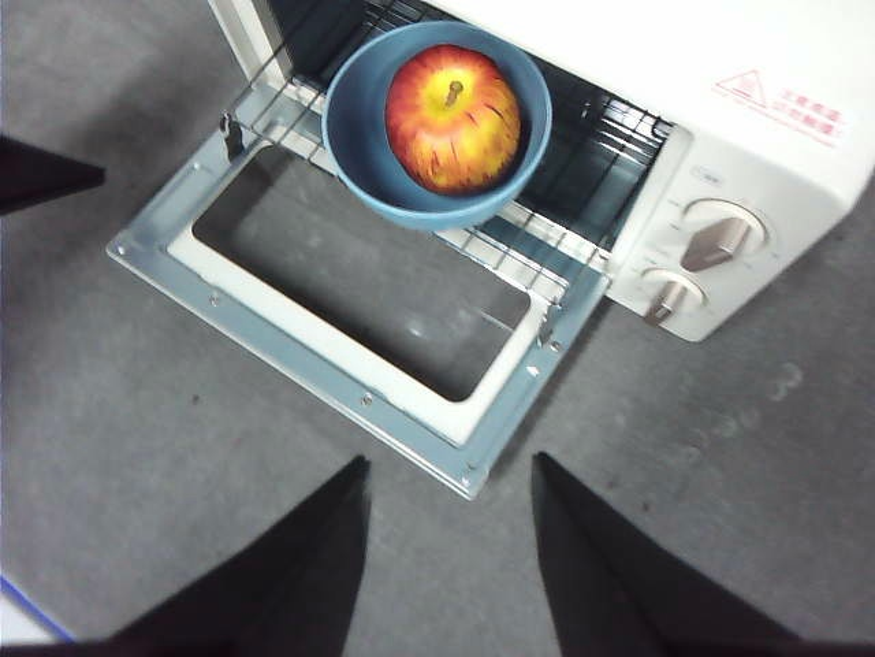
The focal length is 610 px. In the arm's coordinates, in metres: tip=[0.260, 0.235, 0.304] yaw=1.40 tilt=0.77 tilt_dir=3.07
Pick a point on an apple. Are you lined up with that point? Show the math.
Apple: pixel (451, 118)
Spot straight below the gripper: (487, 550)
Offset right in the picture ≈ -0.009 m
Offset up in the picture ≈ 0.190 m
Picture right, in the arm's axes = (cos(yaw), sin(yaw)) = (cos(1.40), sin(1.40)) = (0.170, 0.985)
Picture up, in the arm's axes = (-sin(yaw), cos(yaw)) = (-0.985, 0.170)
Move = offset right × picture right + offset up × picture up = -0.009 × (0.170, 0.985) + 0.190 × (-0.985, 0.170) = (-0.189, 0.023) m
New position = tip + move = (0.260, 0.235) + (-0.189, 0.023) = (0.071, 0.258) m
Length of the move = √((-0.189)² + 0.023²) = 0.190 m
Lined up (within 0.02 m)? 0.190 ≥ 0.02, so no
